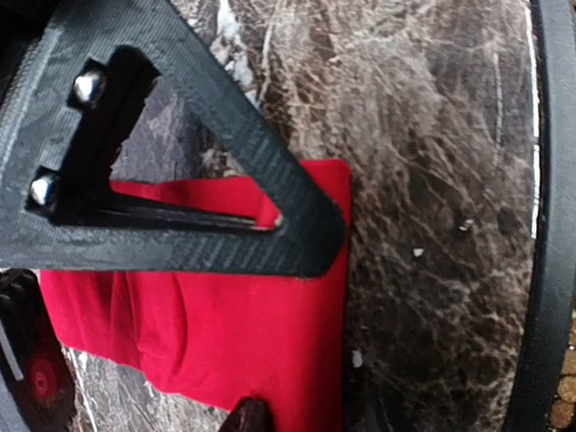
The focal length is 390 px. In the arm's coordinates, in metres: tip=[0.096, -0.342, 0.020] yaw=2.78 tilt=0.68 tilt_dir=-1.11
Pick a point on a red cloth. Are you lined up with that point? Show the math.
Red cloth: at (226, 315)
Going straight down, the gripper lands at: (314, 407)
Error right in the image ≈ -0.037 m
Error up in the image ≈ 0.018 m
Image right, in the arm's axes = (cos(yaw), sin(yaw)) = (cos(2.78), sin(2.78)) = (-0.935, 0.354)
Image up, in the arm's axes = (-sin(yaw), cos(yaw)) = (-0.354, -0.935)
Move = error right × image right + error up × image up = -0.037 × (-0.935, 0.354) + 0.018 × (-0.354, -0.935) = (0.028, -0.030) m
Target = tip + move = (0.096, -0.342) + (0.028, -0.030) = (0.124, -0.372) m
Distance to move = √(0.028² + (-0.030)²) = 0.041 m
Lined up (within 0.02 m)? 0.041 ≥ 0.02, so no
